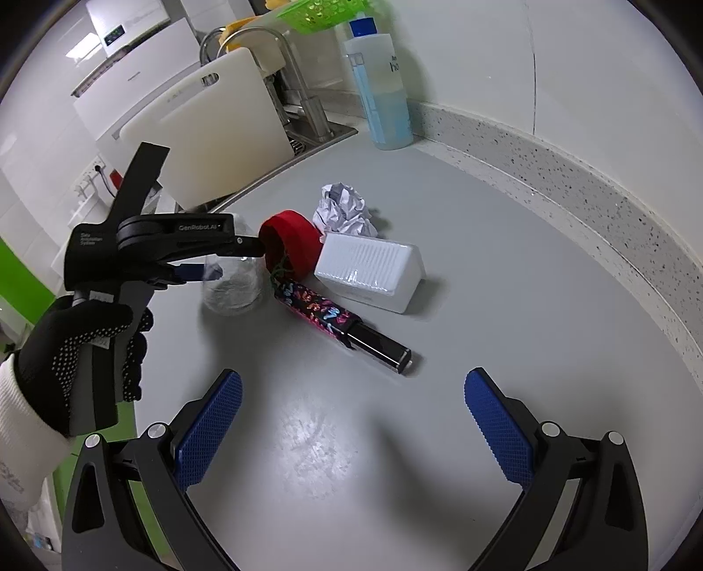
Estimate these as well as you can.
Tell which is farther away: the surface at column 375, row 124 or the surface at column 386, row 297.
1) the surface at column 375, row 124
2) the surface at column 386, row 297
1

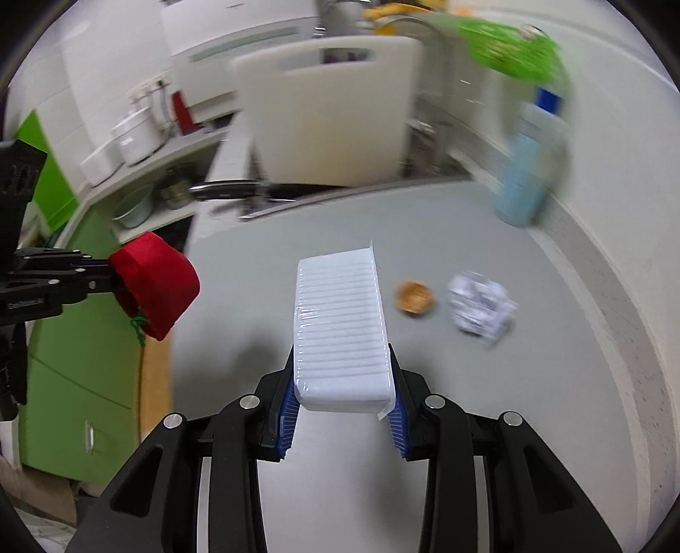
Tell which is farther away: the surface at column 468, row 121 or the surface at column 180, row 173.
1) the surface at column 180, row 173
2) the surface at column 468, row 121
1

